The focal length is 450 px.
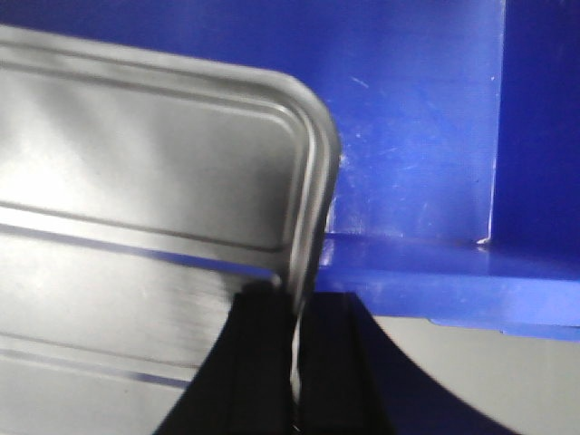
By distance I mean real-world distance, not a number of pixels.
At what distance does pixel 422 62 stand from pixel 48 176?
0.286 meters

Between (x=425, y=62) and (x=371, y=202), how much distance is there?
113 mm

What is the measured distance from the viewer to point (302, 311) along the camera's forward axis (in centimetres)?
10.5

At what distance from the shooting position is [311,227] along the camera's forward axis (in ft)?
0.377

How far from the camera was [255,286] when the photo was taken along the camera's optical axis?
0.383 feet

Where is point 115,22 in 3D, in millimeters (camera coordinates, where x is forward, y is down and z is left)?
(340, -136, 131)

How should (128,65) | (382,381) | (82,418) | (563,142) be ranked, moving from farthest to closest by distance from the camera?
(563,142) → (82,418) → (128,65) → (382,381)

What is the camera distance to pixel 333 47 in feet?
1.109

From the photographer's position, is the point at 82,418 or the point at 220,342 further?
the point at 82,418

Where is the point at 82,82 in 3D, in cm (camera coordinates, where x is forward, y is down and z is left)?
(11.5, -3.1, 5.3)

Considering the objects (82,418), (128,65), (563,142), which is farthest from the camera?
(563,142)

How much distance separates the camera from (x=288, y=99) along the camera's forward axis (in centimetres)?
11.0

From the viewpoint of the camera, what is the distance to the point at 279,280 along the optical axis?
117mm

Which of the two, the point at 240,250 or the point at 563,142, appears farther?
the point at 563,142

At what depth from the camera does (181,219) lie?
122 mm

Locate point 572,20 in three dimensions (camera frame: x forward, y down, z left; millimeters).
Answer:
(259, -105, -162)

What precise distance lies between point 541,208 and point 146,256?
243 millimetres

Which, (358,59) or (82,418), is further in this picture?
(358,59)

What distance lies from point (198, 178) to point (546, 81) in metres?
0.249

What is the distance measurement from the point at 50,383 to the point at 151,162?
8.3 cm

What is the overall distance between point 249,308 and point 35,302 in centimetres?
7.3

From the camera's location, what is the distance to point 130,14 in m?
0.339

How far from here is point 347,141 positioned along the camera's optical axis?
339 millimetres
